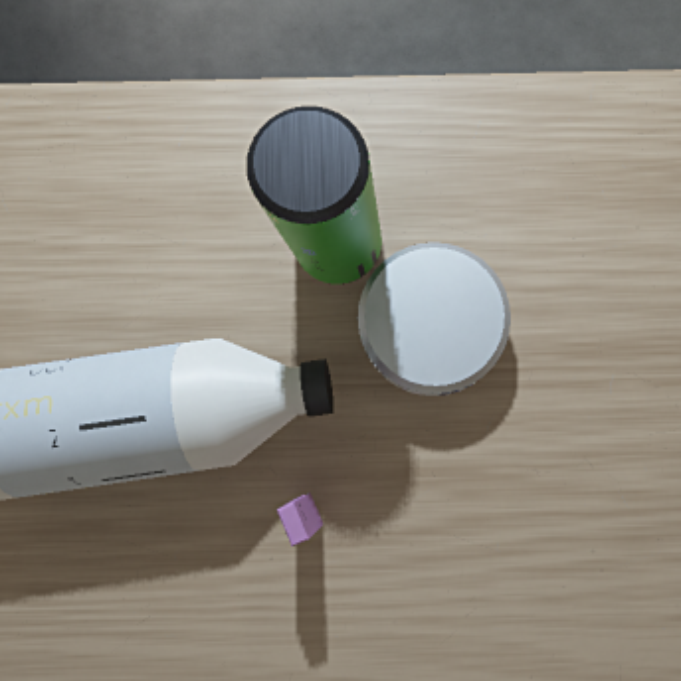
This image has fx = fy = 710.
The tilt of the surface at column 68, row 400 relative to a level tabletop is 15°.
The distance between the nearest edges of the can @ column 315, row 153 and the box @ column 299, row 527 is 122 mm.
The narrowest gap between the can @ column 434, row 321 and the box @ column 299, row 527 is 78 mm.
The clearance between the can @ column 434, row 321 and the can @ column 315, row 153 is 7 mm.
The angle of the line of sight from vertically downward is 9°.
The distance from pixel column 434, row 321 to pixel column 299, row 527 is 128 mm.
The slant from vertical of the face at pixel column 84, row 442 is 68°.
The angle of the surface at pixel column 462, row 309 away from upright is 90°.
